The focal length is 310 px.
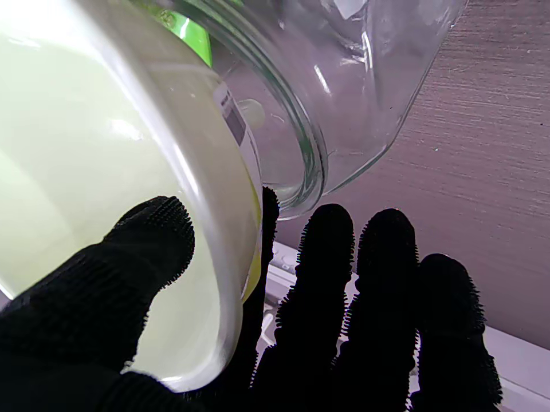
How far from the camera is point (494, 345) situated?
0.357 metres

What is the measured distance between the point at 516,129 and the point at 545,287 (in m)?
0.179

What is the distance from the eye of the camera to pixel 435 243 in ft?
1.047

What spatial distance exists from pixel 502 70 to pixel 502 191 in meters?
0.096

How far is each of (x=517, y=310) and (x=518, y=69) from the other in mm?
275

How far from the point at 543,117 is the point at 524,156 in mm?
31

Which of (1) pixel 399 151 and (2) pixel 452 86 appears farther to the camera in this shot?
(1) pixel 399 151

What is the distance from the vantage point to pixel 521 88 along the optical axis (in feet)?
0.575

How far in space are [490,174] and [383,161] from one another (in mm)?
80

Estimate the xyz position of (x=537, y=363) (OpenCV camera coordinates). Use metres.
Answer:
(0.296, 0.177, 0.338)

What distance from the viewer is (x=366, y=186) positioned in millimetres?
312

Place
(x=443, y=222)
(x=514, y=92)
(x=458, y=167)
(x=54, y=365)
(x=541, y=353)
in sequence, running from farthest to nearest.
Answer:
(x=541, y=353) → (x=443, y=222) → (x=458, y=167) → (x=514, y=92) → (x=54, y=365)

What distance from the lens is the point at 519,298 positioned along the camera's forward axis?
31.0cm

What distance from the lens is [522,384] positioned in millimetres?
325

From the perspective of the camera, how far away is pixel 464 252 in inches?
12.02

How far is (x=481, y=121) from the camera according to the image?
202mm

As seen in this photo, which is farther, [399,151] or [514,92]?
[399,151]

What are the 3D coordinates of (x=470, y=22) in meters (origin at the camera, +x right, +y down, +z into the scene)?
(0.103, -0.097, 0.166)

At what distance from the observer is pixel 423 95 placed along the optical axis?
0.210 meters

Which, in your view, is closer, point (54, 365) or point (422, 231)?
point (54, 365)

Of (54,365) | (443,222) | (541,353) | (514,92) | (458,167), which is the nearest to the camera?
(54,365)

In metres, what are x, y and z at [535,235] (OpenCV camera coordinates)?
(0.206, 0.023, 0.242)
